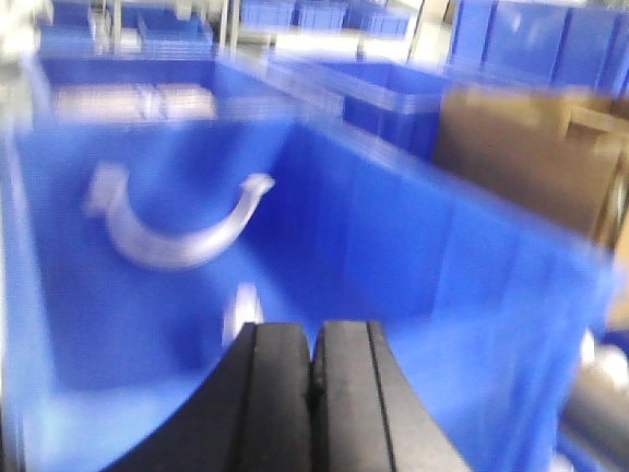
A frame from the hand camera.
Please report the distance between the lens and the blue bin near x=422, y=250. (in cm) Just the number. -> 47.7
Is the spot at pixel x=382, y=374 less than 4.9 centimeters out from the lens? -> No
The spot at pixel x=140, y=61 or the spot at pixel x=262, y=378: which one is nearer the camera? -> spot at pixel x=262, y=378
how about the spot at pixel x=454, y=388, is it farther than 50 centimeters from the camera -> No
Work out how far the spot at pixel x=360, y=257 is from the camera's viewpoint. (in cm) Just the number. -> 56.1
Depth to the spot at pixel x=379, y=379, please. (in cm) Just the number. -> 9.4
